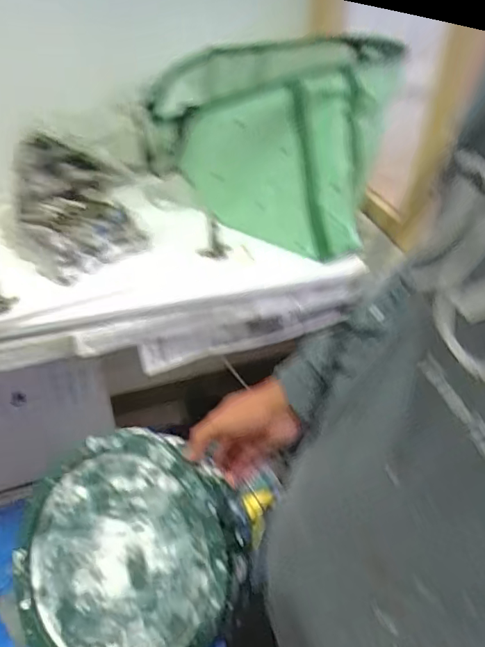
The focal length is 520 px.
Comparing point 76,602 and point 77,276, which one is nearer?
point 76,602

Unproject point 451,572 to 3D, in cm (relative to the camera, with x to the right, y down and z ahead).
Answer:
(9.0, 10.6, 22.3)

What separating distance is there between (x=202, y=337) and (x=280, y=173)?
37.3cm

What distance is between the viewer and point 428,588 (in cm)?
22.8

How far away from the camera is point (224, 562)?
0.600 m

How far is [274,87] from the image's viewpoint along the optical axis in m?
0.898

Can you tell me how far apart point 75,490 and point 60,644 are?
0.184 meters

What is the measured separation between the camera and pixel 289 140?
39.14 inches

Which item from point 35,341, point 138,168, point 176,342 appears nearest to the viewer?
point 35,341

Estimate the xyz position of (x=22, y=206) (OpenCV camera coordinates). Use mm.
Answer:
(-417, -221, 984)

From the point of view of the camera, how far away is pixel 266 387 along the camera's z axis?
0.608 m

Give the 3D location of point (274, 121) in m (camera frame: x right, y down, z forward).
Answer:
(0.058, -0.369, 0.949)

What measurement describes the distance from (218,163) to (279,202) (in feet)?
0.566

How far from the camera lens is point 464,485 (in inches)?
9.13

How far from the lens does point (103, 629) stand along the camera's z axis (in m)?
0.647

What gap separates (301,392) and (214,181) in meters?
0.609

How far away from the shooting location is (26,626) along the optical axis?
668 millimetres

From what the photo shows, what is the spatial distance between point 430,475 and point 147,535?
0.499 metres

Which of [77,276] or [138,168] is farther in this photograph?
[138,168]

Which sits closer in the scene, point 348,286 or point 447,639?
point 447,639

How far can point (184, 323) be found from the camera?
3.057 feet

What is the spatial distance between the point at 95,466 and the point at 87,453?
20 millimetres

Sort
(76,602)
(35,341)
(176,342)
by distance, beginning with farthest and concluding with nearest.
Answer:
(176,342) → (35,341) → (76,602)
